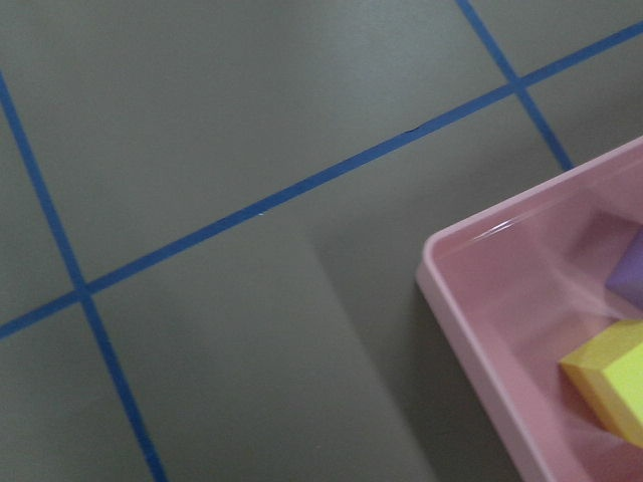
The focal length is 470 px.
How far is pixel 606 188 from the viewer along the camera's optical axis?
376 mm

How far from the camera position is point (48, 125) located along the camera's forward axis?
0.40 metres

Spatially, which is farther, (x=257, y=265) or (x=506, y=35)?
(x=506, y=35)

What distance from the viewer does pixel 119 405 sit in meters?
0.36

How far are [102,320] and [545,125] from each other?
1.304ft

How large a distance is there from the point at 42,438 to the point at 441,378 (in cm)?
31.4

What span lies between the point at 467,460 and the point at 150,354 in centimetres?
25.7

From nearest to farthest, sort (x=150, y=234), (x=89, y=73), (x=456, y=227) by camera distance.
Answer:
(x=456, y=227), (x=150, y=234), (x=89, y=73)

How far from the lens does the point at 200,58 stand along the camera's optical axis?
0.41 m

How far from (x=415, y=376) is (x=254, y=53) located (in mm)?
303

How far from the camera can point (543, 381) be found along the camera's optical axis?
1.163 ft

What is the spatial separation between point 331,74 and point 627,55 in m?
0.25

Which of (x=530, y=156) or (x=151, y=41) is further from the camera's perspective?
(x=151, y=41)

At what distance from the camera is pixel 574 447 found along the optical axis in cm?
34.7

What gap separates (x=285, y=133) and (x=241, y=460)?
26.4cm

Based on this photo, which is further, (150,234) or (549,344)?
(150,234)

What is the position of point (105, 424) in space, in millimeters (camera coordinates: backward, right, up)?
(-362, -168, -141)

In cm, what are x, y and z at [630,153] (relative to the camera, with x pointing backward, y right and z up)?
(-30.0, 20.0, 5.8)

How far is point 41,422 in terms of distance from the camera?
0.36 m

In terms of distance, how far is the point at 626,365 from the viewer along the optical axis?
0.978 ft

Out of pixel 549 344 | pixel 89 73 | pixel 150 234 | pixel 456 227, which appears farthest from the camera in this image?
pixel 89 73

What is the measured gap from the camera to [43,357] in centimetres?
37.2

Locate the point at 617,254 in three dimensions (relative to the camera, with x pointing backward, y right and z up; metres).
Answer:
(-0.368, 0.234, -0.009)
